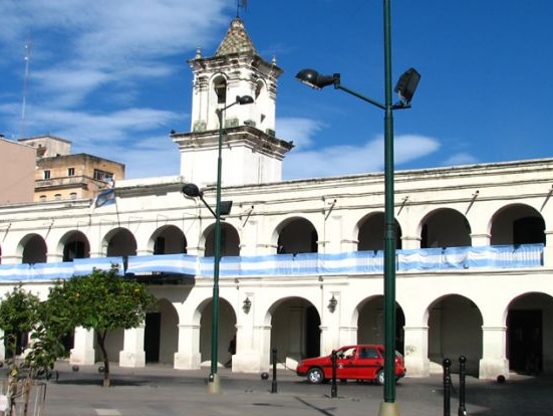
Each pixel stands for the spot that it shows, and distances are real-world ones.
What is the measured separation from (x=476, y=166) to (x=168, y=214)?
1406 cm

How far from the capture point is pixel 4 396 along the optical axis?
7.33 meters

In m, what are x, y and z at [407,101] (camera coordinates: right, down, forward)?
(2.03, -1.63, 12.74)

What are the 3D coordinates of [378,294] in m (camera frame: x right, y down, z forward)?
(3.94, 3.35, 31.69)

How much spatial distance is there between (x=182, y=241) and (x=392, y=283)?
27849 mm

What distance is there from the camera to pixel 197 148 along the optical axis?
38.3 m

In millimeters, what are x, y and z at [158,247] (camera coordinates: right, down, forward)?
(-5751, 1924, 39632)

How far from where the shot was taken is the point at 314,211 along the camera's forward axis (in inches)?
1313

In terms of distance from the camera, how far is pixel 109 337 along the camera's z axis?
40.1 metres

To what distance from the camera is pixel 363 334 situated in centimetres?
3467

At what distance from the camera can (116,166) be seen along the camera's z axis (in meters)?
75.0

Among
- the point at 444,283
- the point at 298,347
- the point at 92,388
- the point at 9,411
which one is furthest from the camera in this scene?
the point at 298,347

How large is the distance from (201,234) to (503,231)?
41.7 feet

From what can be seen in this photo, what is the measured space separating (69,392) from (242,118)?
18866 millimetres

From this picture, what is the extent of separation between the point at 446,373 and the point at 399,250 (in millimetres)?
18268

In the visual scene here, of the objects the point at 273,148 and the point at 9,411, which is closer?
the point at 9,411

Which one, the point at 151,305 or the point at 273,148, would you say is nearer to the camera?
the point at 151,305

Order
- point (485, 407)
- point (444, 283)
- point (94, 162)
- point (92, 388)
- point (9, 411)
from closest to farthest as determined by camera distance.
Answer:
1. point (9, 411)
2. point (485, 407)
3. point (92, 388)
4. point (444, 283)
5. point (94, 162)

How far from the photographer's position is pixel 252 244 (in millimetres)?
34621

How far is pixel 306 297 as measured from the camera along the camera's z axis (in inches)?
1298

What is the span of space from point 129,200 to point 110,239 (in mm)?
3249

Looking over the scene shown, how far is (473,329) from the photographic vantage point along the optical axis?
106 feet
